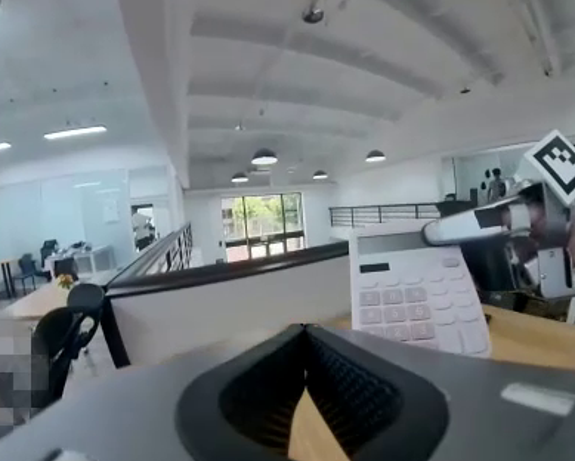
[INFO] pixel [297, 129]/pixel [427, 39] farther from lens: Pixel [297, 129]
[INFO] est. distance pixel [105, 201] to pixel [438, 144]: 820 cm
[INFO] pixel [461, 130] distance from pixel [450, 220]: 669 cm
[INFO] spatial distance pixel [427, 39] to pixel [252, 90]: 351 cm
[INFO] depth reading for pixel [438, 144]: 502 cm
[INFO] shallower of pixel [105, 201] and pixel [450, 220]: Pixel [450, 220]
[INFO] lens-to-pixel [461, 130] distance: 449 cm
